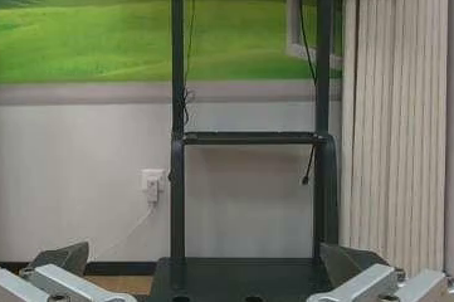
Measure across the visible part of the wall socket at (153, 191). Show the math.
Physical size ≈ 13.7 cm
Edges: (153, 169), (153, 204)
Apparent size = 204 − 169 = 35 px
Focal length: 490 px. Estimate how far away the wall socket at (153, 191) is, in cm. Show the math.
Depth = focal length × physical size / apparent size = 490 × 13.7 / 35 = 191.8 cm
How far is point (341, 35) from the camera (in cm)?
179.8
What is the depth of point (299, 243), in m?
1.970
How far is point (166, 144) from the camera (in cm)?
192.2
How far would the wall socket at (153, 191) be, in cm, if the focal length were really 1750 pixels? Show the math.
Depth = focal length × physical size / apparent size = 1750 × 13.7 / 35 = 685.0 cm
